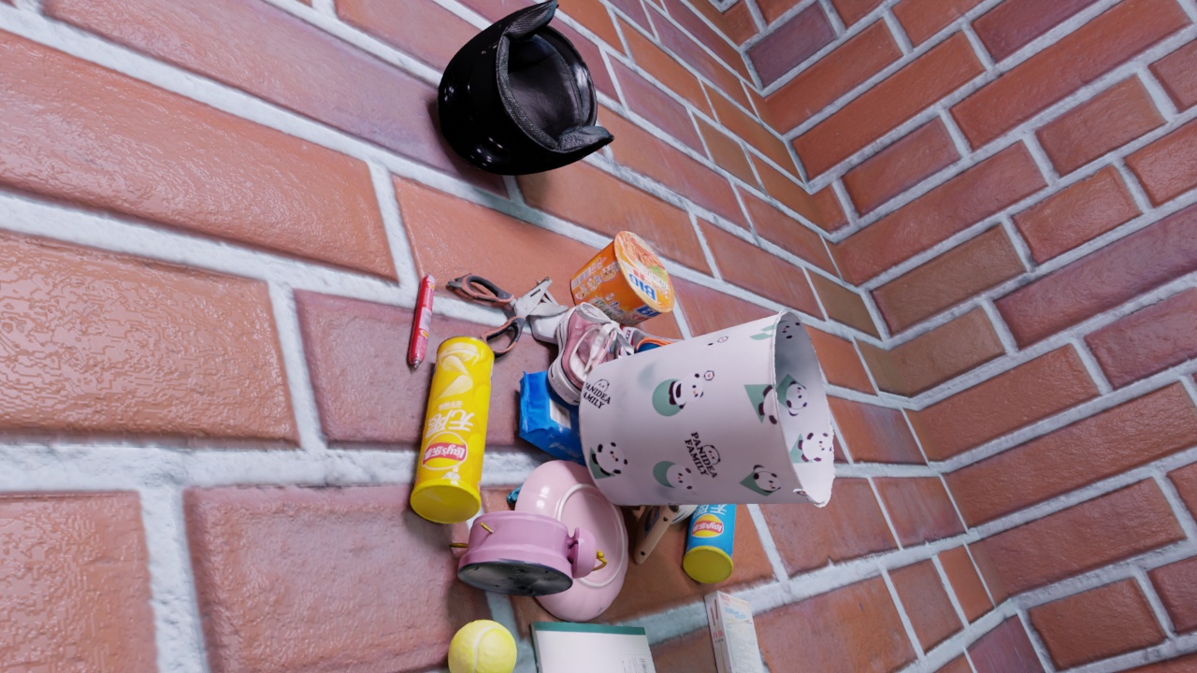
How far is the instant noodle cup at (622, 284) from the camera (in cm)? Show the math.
Edges: (606, 246), (668, 313)
Real size ≈ 14.8 cm
Size in pixels = √((668 − 606)² + (313 − 246)²) = 91 px
Focal length ≈ 860 px
Distance from the camera = focal length × real size / size in pixels = 860 × 14.8 / 91 = 139.9 cm
